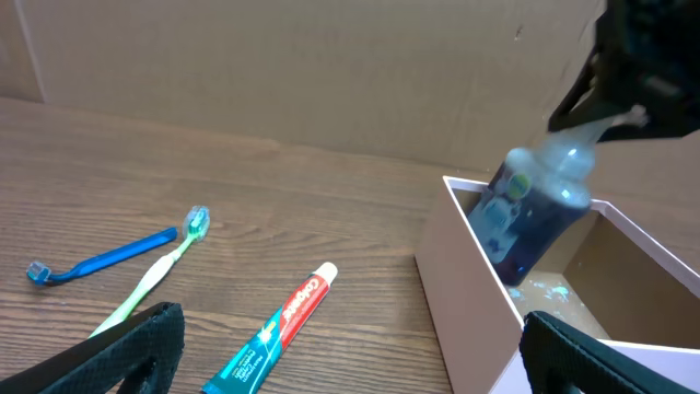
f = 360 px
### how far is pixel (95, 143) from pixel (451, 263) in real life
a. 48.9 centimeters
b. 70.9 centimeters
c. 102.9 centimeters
a

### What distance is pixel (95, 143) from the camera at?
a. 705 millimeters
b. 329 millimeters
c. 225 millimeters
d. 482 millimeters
d

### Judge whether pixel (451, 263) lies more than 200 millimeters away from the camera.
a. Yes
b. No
a

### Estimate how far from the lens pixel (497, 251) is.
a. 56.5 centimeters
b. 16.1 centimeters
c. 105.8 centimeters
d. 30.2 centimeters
d

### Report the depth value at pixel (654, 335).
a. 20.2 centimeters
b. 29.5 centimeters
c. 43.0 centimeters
b

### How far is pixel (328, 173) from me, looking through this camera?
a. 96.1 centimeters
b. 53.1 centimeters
b

